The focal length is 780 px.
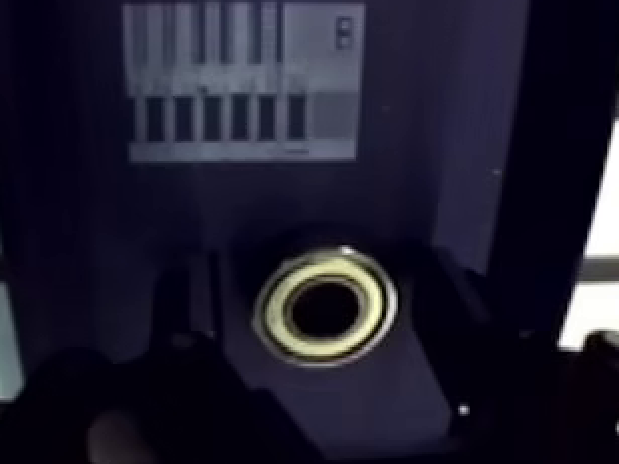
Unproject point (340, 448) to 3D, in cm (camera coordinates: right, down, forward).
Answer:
(1.0, 6.3, 21.8)

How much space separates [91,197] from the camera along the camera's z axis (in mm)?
167

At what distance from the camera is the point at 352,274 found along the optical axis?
17.6 cm

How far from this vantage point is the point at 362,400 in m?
0.210

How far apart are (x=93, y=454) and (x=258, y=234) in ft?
0.246

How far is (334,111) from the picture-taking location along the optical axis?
16.6 cm

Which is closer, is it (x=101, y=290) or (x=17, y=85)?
(x=17, y=85)

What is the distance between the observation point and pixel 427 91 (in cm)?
16.7

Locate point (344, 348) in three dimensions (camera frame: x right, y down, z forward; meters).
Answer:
(0.009, 0.028, 0.183)

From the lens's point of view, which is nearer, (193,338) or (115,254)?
(193,338)

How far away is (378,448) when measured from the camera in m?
0.221

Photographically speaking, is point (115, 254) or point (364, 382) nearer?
point (115, 254)

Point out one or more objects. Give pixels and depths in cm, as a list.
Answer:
- bearing [326, 308]: 18.2 cm

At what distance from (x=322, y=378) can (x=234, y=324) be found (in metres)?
0.031

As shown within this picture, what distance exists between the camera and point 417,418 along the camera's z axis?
21.7 cm

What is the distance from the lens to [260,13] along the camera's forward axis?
0.500ft

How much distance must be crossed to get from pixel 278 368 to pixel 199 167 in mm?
61

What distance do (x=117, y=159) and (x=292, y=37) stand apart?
1.82 inches
